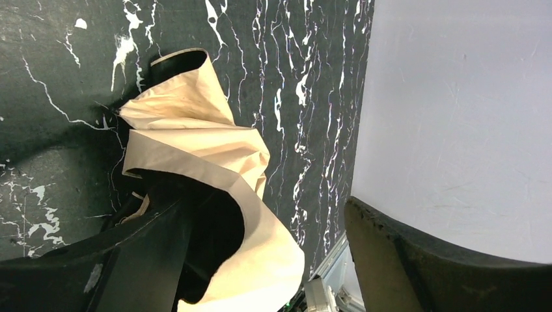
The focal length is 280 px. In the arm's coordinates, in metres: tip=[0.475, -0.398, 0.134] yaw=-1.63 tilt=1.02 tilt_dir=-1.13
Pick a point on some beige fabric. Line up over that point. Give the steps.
Beige fabric: at (189, 142)
Spot straight below the gripper: (145, 145)
Offset right in the image ≈ 0.001 m
Offset up in the image ≈ 0.013 m
Image right, in the arm's axes = (cos(yaw), sin(yaw)) = (cos(-1.63), sin(-1.63)) = (-0.059, -0.998)
Image up, in the arm's axes = (-sin(yaw), cos(yaw)) = (0.998, -0.059)
Move = offset right × image right + offset up × image up = 0.001 × (-0.059, -0.998) + 0.013 × (0.998, -0.059) = (0.013, -0.002) m
Goal = tip + move = (0.475, -0.398) + (0.013, -0.002) = (0.488, -0.400) m
Distance to move = √(0.013² + (-0.002)²) = 0.013 m
Already lined up (within 0.02 m)? 0.013 < 0.02, so yes
